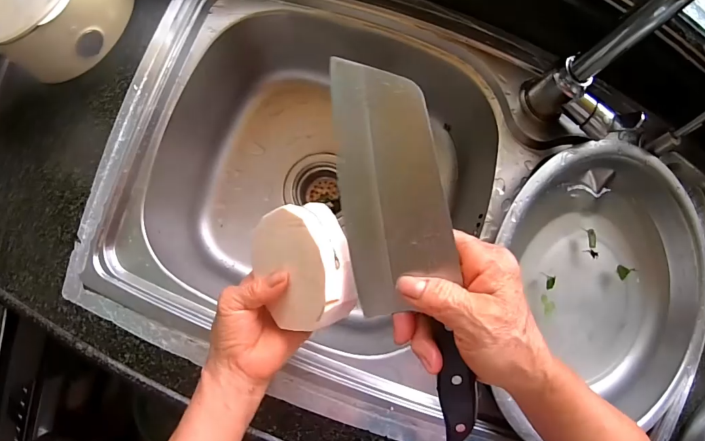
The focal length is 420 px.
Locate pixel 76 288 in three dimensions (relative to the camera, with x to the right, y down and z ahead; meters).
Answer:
(-0.303, 0.075, 0.385)

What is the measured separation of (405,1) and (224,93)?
0.258 meters

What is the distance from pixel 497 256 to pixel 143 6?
1.548ft

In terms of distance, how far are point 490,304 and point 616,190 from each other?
35.6cm

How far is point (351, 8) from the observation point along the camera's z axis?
0.428 metres

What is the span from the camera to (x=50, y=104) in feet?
1.316

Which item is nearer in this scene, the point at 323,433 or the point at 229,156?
the point at 323,433

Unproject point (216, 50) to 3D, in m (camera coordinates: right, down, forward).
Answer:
(-0.152, -0.202, 0.442)

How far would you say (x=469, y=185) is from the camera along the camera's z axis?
0.562m

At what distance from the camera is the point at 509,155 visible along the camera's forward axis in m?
0.424

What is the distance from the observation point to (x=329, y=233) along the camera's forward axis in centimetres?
27.3

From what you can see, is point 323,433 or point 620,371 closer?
point 323,433

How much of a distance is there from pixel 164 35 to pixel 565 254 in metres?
0.539

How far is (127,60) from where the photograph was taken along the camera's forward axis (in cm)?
40.7

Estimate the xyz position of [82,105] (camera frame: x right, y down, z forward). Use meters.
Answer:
(-0.309, -0.140, 0.401)

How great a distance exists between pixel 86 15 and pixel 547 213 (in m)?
0.566

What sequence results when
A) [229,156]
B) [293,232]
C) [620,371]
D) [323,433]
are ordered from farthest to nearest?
[229,156], [620,371], [323,433], [293,232]

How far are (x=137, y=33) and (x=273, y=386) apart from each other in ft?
1.398

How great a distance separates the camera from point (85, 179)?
0.398 metres

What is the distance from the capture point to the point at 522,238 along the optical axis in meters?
0.458

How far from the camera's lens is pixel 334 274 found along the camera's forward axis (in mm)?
267

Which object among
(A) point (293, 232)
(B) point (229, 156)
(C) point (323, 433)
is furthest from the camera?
(B) point (229, 156)
